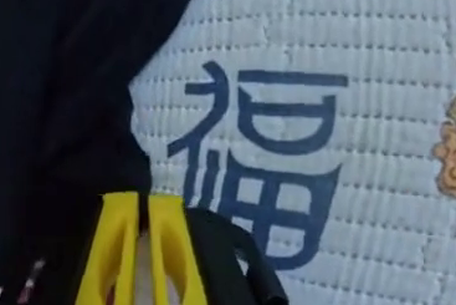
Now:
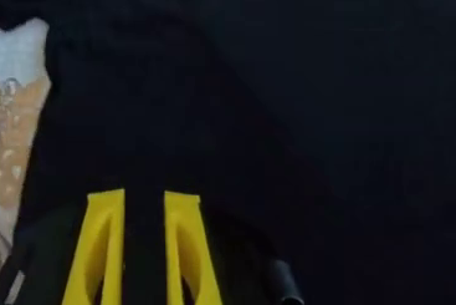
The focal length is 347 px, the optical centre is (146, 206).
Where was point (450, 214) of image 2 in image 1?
out of view
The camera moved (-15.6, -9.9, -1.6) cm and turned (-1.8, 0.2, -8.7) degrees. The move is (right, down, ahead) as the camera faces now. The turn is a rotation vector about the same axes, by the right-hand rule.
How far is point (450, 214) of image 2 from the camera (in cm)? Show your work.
In image 1: out of view, so can't triangulate
Depth by eye ≈ 14.8 cm
